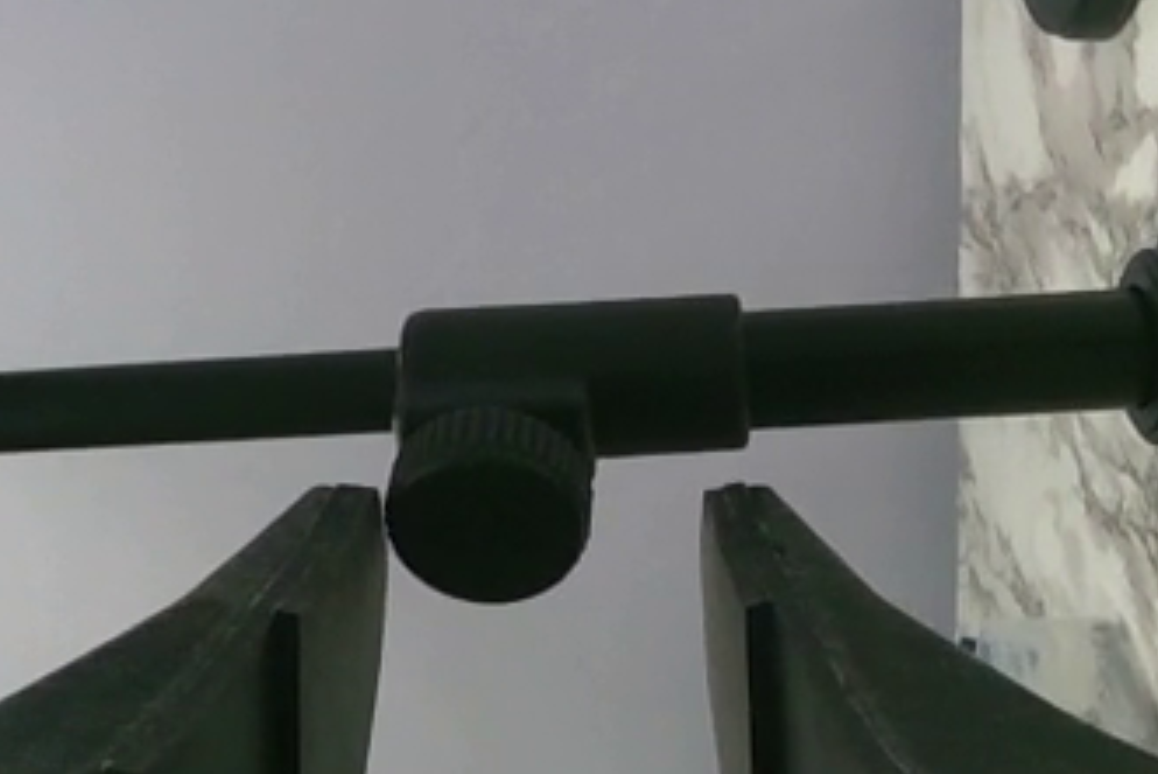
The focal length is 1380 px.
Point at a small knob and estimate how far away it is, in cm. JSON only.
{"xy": [488, 485], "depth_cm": 14.1}
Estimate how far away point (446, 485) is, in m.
0.141
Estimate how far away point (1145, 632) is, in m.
0.389
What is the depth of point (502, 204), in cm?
68.7
